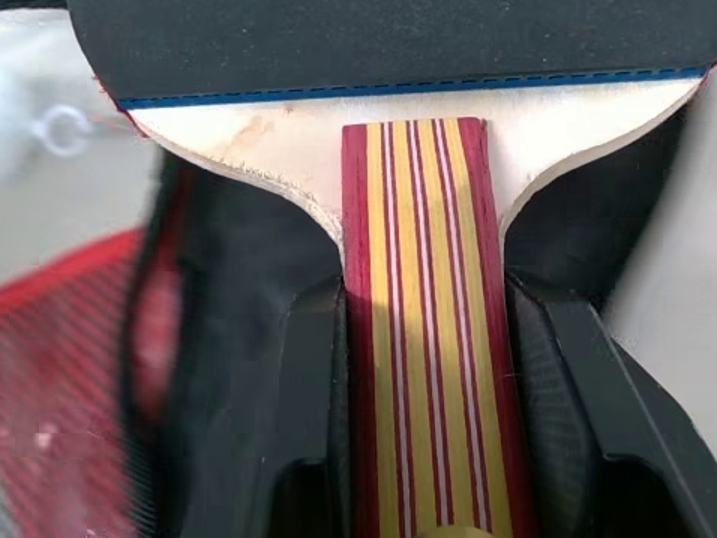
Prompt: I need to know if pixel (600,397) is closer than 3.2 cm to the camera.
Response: no

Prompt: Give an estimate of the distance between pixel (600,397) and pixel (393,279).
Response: approximately 3.3 cm

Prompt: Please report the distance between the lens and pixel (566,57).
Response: approximately 10.7 cm

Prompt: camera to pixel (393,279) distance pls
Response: approximately 8.5 cm

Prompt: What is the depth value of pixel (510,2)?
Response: approximately 11.0 cm

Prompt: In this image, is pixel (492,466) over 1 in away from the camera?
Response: yes

